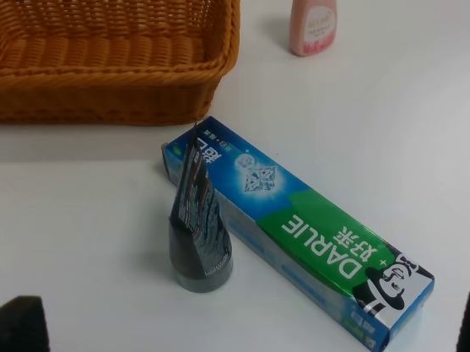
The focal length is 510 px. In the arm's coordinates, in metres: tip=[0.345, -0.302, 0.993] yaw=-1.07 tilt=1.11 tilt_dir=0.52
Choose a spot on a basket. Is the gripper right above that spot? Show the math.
Basket: at (101, 93)
Going straight down, the gripper lands: below the picture
Error right in the picture ≈ -0.124 m
Error up in the picture ≈ 0.312 m
Picture right, in the arm's axes = (cos(yaw), sin(yaw)) = (cos(-1.07), sin(-1.07)) = (0.480, -0.877)
Picture up, in the arm's axes = (-sin(yaw), cos(yaw)) = (0.877, 0.480)
Move = error right × picture right + error up × picture up = -0.124 × (0.480, -0.877) + 0.312 × (0.877, 0.480) = (0.214, 0.259) m
Goal = tip + move = (0.345, -0.302) + (0.214, 0.259) = (0.559, -0.043) m
Length of the move = √(0.214² + 0.259²) = 0.336 m
Lined up (within 0.02 m)? 0.336 ≥ 0.02, so no
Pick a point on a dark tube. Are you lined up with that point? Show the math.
Dark tube: at (199, 241)
Going straight down, the gripper lands: below the picture
Error right in the picture ≈ -0.032 m
Error up in the picture ≈ 0.143 m
Picture right, in the arm's axes = (cos(yaw), sin(yaw)) = (cos(-1.07), sin(-1.07)) = (0.480, -0.877)
Picture up, in the arm's axes = (-sin(yaw), cos(yaw)) = (0.877, 0.480)
Move = error right × picture right + error up × picture up = -0.032 × (0.480, -0.877) + 0.143 × (0.877, 0.480) = (0.110, 0.097) m
Goal = tip + move = (0.345, -0.302) + (0.110, 0.097) = (0.455, -0.205) m
Length of the move = √(0.110² + 0.097²) = 0.147 m
Lined up (within 0.02 m)? 0.147 ≥ 0.02, so no
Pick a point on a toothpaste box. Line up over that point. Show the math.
Toothpaste box: at (312, 236)
Going straight down, the gripper lands: below the picture
Error right in the picture ≈ 0.048 m
Error up in the picture ≈ 0.172 m
Picture right, in the arm's axes = (cos(yaw), sin(yaw)) = (cos(-1.07), sin(-1.07)) = (0.480, -0.877)
Picture up, in the arm's axes = (-sin(yaw), cos(yaw)) = (0.877, 0.480)
Move = error right × picture right + error up × picture up = 0.048 × (0.480, -0.877) + 0.172 × (0.877, 0.480) = (0.174, 0.040) m
Goal = tip + move = (0.345, -0.302) + (0.174, 0.040) = (0.519, -0.262) m
Length of the move = √(0.174² + 0.040²) = 0.179 m
Lined up already (within 0.02 m)? 0.179 ≥ 0.02, so no
